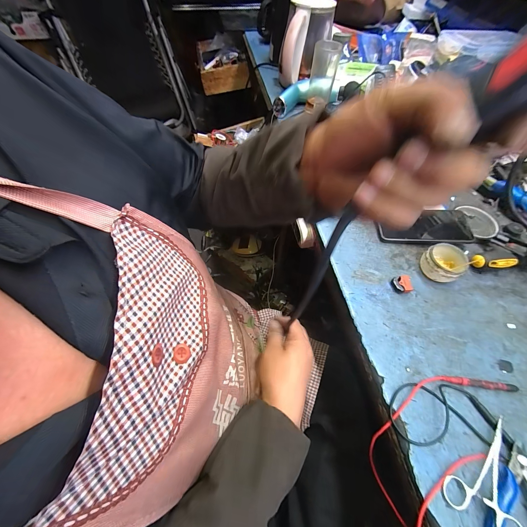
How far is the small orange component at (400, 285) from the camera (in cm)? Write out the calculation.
Opposite edges: (390, 283), (411, 283)
True size ≈ 3.5 cm
Size in pixels = 411 - 390 = 21 px
Focal length ≈ 240 px
Distance = focal length · true size / size in pixels = 240 · 3.5 / 21 = 40.0 cm
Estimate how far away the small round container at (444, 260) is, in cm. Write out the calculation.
Opposite edges: (419, 264), (469, 264)
True size ≈ 8.5 cm
Size in pixels = 469 - 419 = 50 px
Distance = focal length · true size / size in pixels = 240 · 8.5 / 50 = 40.8 cm
